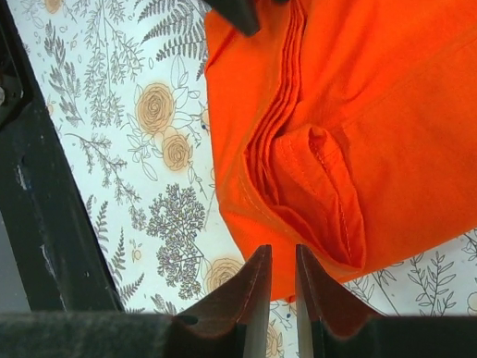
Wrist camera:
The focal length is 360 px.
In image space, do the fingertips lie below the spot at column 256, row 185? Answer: Yes.
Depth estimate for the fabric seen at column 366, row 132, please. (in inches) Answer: 7.4 inches.
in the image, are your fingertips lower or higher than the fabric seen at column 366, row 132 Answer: Lower.
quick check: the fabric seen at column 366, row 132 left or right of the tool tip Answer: Right.
